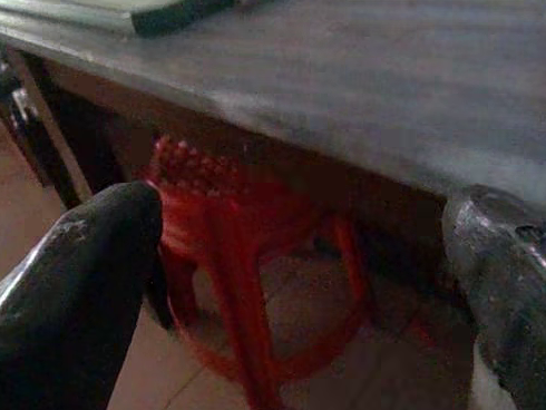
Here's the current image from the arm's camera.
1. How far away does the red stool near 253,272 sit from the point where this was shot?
The camera is 0.630 metres from the red stool near 253,272.
